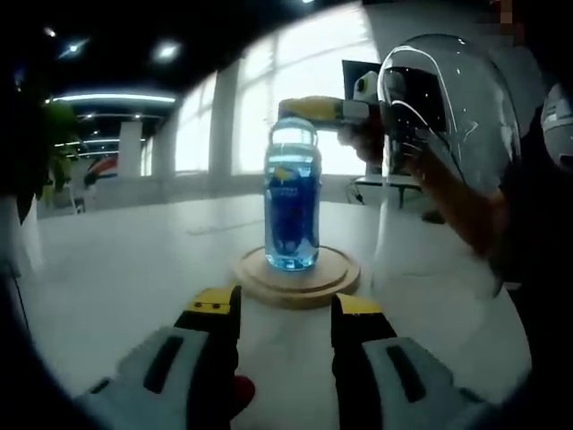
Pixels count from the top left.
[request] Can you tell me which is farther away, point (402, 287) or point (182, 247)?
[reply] Point (182, 247)
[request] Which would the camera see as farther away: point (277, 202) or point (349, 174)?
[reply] Point (349, 174)
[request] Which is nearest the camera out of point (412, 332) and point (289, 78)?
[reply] Point (412, 332)
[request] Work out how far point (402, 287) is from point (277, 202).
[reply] 192 mm
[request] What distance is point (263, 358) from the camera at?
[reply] 109 mm
